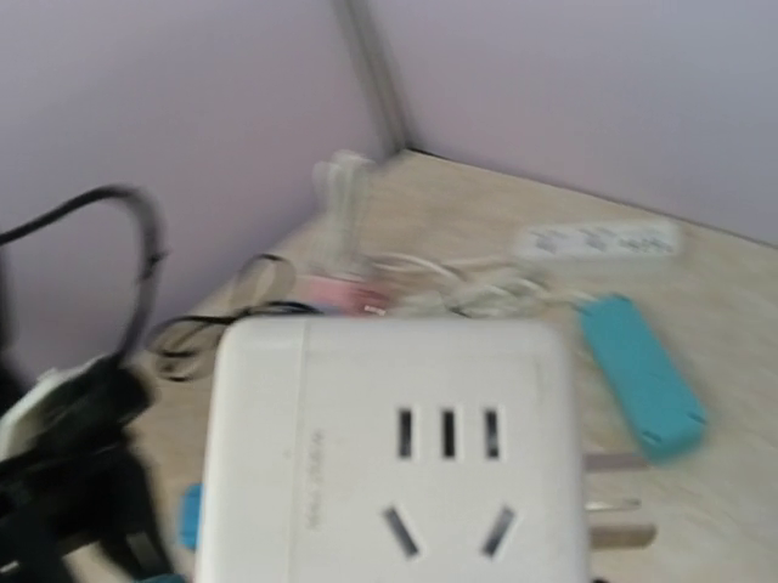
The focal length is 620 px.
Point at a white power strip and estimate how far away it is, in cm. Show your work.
Pixel: (638, 242)
Endpoints: (515, 247), (680, 239)
Size in the image = √((680 − 515)² + (247 − 239)²) = 165 px
Physical size ≈ 16.4 cm
Distance from the camera = focal length × physical size ÷ size in the image = 620 × 16.4 ÷ 165 = 61.6 cm
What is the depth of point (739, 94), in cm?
48.4
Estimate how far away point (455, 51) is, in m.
0.734
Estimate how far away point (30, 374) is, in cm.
70.2
